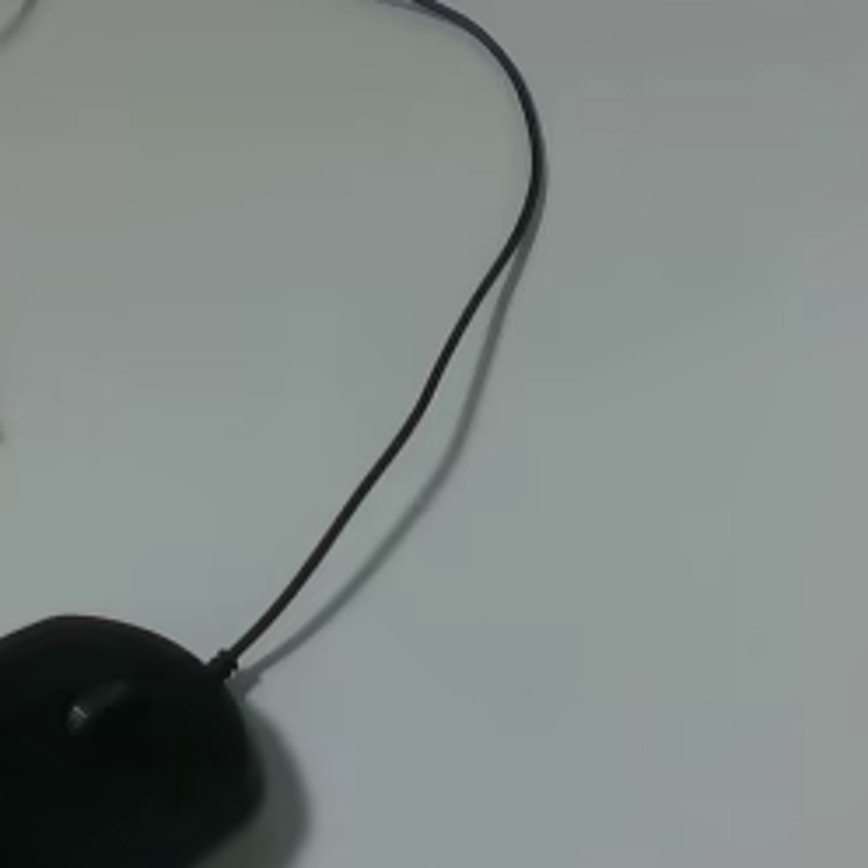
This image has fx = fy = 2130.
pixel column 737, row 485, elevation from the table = 0.0 centimeters
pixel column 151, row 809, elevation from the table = 2.7 centimeters
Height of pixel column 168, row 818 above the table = 2.4 centimeters
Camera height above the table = 36.6 centimeters
